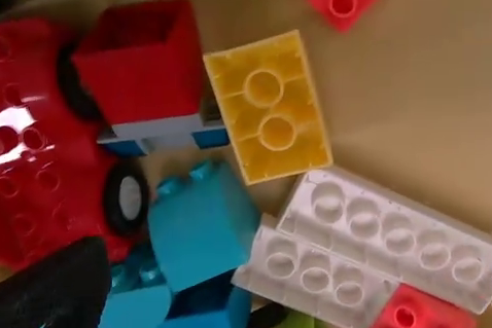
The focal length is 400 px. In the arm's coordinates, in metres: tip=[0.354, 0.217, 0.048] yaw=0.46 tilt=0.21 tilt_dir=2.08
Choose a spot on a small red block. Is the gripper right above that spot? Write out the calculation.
Small red block: at (420, 321)
Spot straight below the gripper: (305, 170)
Gap right in the picture ≈ 0.046 m
Gap up in the picture ≈ -0.066 m
Picture right, in the arm's axes = (cos(yaw), sin(yaw)) = (cos(0.46), sin(0.46)) = (0.896, 0.444)
Picture up, in the arm's axes = (-sin(yaw), cos(yaw)) = (-0.444, 0.896)
Move = gap right × picture right + gap up × picture up = 0.046 × (0.896, 0.444) + (-0.066) × (-0.444, 0.896) = (0.071, -0.039) m
Goal = tip + move = (0.354, 0.217) + (0.071, -0.039) = (0.425, 0.178) m
Distance to move = √(0.071² + (-0.039)²) = 0.081 m
Lined up (within 0.02 m)? 0.081 ≥ 0.02, so no
